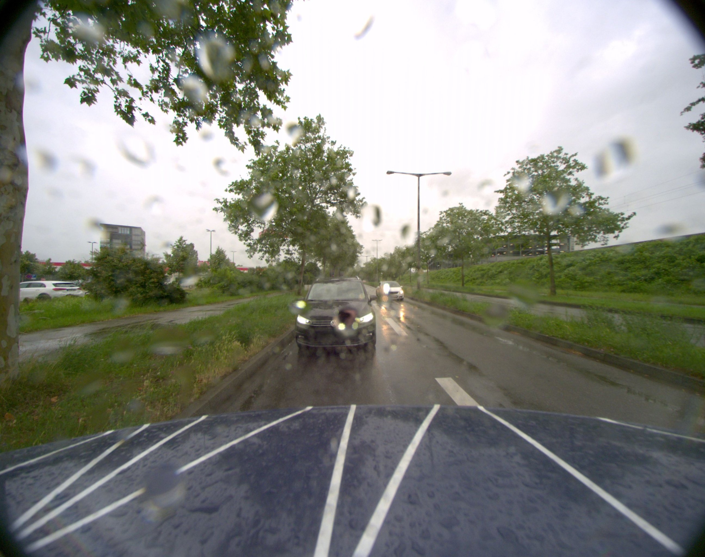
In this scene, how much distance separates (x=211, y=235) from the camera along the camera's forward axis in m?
52.7

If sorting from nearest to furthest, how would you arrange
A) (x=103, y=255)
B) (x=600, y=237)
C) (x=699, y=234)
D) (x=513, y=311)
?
(x=513, y=311), (x=103, y=255), (x=600, y=237), (x=699, y=234)

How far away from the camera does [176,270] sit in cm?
2706

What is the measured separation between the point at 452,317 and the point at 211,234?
55.8 metres

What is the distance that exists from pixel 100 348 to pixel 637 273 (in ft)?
121

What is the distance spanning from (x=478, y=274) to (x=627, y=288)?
34.4 metres

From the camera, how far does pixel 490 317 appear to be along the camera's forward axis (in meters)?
8.33

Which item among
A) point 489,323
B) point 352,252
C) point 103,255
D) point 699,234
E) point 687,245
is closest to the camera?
point 489,323

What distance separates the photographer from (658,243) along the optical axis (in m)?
25.9

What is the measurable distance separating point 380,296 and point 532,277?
3340cm

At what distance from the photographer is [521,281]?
1501 inches

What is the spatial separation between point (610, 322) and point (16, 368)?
10.2 m

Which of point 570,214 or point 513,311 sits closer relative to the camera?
point 513,311

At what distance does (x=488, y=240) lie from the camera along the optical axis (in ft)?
103

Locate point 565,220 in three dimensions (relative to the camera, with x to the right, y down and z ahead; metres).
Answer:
(13.96, -4.03, 16.36)

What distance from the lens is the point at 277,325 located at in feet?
26.1

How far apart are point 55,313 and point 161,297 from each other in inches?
186

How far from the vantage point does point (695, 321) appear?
29.6 feet

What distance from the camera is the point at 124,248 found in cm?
1360

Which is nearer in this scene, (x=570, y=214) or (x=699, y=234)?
(x=570, y=214)

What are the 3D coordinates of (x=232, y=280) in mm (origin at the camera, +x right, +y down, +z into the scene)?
(-10842, -32, 22053)

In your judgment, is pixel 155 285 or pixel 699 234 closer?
pixel 155 285

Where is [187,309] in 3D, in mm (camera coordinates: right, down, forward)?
(-9653, 1617, 14340)
